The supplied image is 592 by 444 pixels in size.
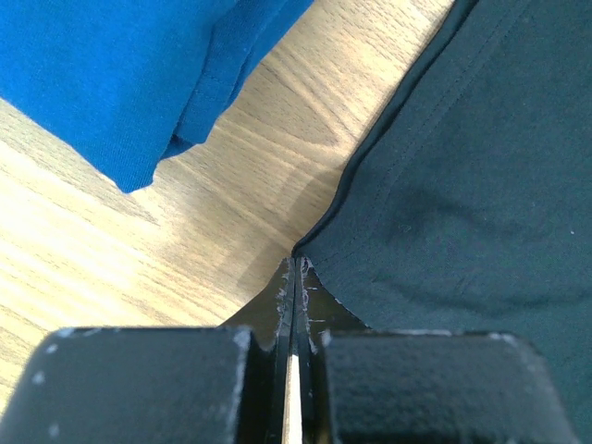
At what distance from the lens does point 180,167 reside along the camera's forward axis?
159mm

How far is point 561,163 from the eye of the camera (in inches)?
6.61

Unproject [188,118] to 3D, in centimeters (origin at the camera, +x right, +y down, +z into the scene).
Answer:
(-3.8, -3.5, 12.6)

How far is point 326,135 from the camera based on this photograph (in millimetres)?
159

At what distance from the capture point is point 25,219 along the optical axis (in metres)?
0.160

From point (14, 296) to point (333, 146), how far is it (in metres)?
0.164

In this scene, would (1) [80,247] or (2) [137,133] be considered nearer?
(2) [137,133]

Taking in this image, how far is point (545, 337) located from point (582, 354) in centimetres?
2.7

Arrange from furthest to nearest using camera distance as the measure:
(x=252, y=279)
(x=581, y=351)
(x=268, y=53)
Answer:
(x=581, y=351), (x=252, y=279), (x=268, y=53)

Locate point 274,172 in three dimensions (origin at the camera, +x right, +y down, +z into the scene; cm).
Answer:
(-1.0, -2.1, 16.2)

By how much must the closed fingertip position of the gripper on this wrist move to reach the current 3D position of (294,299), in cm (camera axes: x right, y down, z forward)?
(0.1, 0.4, -4.9)

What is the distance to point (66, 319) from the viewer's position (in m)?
0.172

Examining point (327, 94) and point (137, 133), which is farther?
point (327, 94)

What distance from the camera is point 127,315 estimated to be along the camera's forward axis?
0.173 metres

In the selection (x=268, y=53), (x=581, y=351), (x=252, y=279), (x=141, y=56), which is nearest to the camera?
(x=141, y=56)

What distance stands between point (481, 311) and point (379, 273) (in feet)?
0.195

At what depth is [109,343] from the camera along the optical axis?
0.110 feet

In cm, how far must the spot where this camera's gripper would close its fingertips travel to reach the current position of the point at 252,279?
3.2

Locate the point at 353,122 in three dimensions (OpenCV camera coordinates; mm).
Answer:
(25, -43, 159)

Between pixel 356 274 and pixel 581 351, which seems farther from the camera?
pixel 581 351

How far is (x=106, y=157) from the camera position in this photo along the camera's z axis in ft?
0.394

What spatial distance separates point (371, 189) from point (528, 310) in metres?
0.110

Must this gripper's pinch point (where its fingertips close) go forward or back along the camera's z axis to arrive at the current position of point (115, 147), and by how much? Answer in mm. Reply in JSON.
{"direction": "back", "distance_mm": 33}

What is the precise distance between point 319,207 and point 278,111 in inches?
1.81

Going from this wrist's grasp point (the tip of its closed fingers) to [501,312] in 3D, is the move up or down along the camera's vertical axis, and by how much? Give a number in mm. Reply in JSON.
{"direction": "down", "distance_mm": 30}

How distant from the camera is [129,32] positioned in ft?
0.351

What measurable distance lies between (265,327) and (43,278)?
141mm
